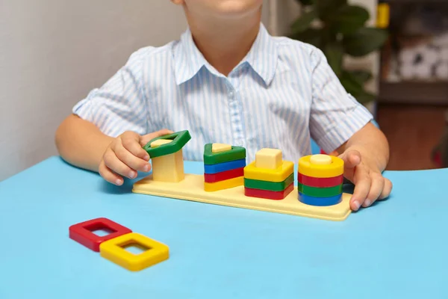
<question>The red square ring near (93, 238) closer than 60 cm to the lens?
1: No 2: Yes</question>
<answer>1</answer>
<question>Give the range difference of the green rectangle block near (269, 184) relative to the yellow square block near (132, 259).
1: 13.8 cm 2: 7.9 cm</question>
<answer>1</answer>
<question>How far does the camera sit from the wooden shape sorter toy near (257, 182)?
1: 11.0 cm 2: 22.6 cm 3: 94.7 cm 4: 46.3 cm</question>
<answer>3</answer>
<question>How far away does the surface at (286, 174) sit from the point where this was shot?
1: 185.9 cm 2: 94.7 cm</question>
<answer>2</answer>
<question>depth of the surface at (26, 132)
1: 124.4 cm 2: 73.0 cm</question>
<answer>1</answer>
<question>How far does the yellow square block near (132, 259) sit from the green rectangle block near (269, 184)?
1: 13.2 cm 2: 58.9 cm 3: 35.8 cm 4: 21.7 cm</question>
<answer>4</answer>
<question>The surface at (235, 218) is how far from the camera?
1: 90.9 cm 2: 162.7 cm 3: 291.1 cm 4: 50.8 cm</question>
<answer>1</answer>
<question>Checking: how far is the surface at (403, 226) from my camera right now?
1: 165.8 cm 2: 46.7 cm 3: 88.0 cm 4: 312.3 cm</question>
<answer>3</answer>
